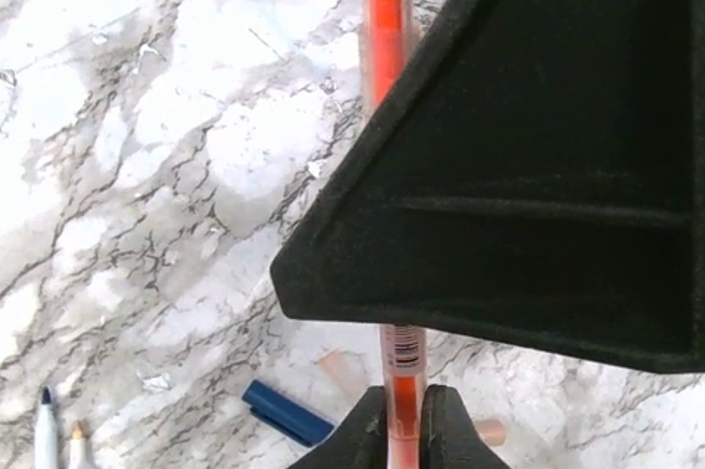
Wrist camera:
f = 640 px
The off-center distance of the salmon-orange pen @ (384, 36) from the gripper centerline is 3 mm left.
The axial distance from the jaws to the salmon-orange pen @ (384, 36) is 34 mm.
